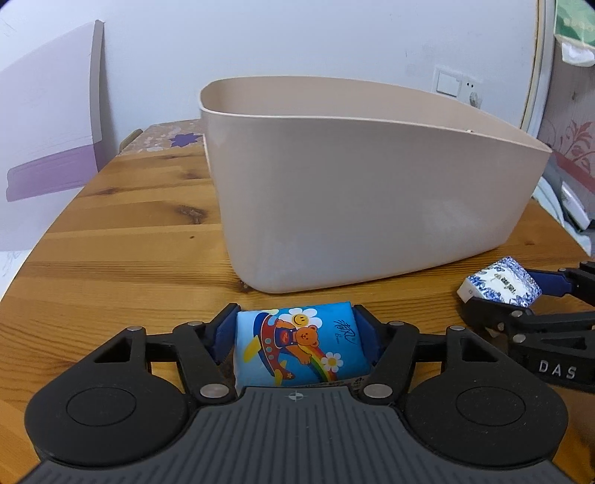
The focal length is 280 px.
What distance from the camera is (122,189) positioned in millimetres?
295

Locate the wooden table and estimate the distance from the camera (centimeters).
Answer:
(123, 268), 19.3 centimeters

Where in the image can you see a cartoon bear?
[299,344]

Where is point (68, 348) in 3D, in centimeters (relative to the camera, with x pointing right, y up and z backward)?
(-15.5, -7.1, -13.0)

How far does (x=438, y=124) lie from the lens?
1.005 feet

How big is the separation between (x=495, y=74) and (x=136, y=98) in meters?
0.939

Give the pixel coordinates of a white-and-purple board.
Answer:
[48, 130]

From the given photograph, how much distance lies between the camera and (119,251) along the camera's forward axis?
0.209 meters

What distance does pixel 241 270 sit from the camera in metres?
0.167

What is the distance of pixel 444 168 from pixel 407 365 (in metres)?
0.103

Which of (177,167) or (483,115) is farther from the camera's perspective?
(177,167)

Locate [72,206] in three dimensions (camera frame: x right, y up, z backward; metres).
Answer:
(-0.283, 0.047, -0.264)

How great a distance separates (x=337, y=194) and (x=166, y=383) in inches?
4.04

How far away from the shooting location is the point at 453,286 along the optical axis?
0.194 meters

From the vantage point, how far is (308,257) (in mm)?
154

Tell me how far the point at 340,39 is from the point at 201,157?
0.407 m

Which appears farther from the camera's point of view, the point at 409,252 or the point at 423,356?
the point at 409,252

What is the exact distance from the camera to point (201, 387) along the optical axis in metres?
0.061

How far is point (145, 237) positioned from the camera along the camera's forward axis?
0.739 feet

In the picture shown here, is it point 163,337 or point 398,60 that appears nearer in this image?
point 163,337

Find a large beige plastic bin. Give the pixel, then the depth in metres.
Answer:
[372, 208], 0.135 metres
